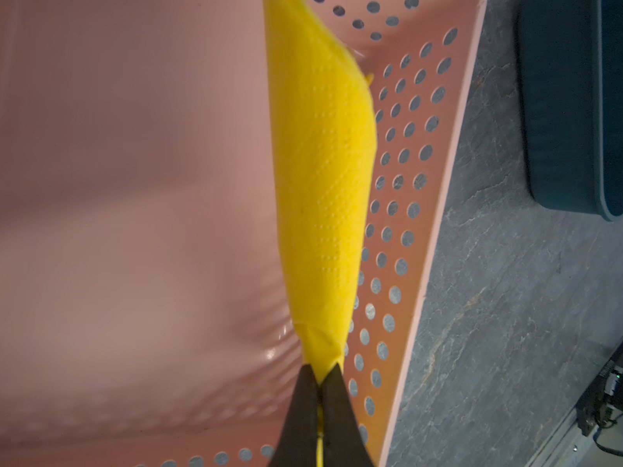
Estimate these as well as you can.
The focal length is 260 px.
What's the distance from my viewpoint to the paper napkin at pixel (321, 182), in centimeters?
~6.8 cm

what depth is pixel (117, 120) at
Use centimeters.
~13.7 cm

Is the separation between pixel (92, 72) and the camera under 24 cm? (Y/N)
Y

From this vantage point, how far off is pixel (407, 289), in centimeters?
~13.6 cm

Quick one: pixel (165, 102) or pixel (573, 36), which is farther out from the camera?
pixel (573, 36)

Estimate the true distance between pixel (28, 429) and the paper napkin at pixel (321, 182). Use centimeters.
~19.7 cm

